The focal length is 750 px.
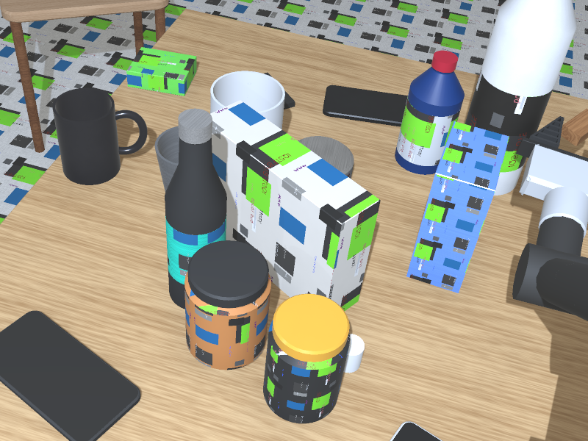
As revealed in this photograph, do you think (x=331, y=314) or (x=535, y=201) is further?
(x=535, y=201)

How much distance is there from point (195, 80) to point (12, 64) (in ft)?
5.558

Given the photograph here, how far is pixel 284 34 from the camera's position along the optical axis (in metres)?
1.229

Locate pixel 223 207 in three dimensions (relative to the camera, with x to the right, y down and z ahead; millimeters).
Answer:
(-68, -12, 719)

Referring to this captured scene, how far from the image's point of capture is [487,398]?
75.1 cm

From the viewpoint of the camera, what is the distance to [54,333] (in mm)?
754

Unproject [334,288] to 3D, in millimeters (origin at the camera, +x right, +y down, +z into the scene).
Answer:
(41, 69, 762)

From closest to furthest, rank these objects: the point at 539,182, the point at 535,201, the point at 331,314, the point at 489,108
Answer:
1. the point at 331,314
2. the point at 539,182
3. the point at 489,108
4. the point at 535,201

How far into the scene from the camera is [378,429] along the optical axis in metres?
0.715

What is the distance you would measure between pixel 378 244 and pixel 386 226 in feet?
0.111

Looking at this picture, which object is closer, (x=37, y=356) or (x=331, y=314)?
(x=331, y=314)

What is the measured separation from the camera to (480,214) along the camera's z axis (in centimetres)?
76.7

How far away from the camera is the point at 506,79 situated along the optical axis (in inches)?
34.08

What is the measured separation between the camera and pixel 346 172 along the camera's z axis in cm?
93.9

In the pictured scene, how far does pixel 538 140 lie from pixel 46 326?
58.9 centimetres

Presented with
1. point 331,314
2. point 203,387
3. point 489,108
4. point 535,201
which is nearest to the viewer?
point 331,314

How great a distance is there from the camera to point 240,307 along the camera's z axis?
687mm

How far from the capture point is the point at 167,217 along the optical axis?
0.728 meters

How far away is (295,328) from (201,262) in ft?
0.376

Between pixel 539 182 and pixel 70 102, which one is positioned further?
pixel 70 102

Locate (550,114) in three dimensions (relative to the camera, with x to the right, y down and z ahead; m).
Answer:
(0.386, -0.160, 1.127)

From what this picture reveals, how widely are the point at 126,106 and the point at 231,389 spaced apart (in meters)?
0.487

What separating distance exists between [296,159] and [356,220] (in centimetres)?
9.5
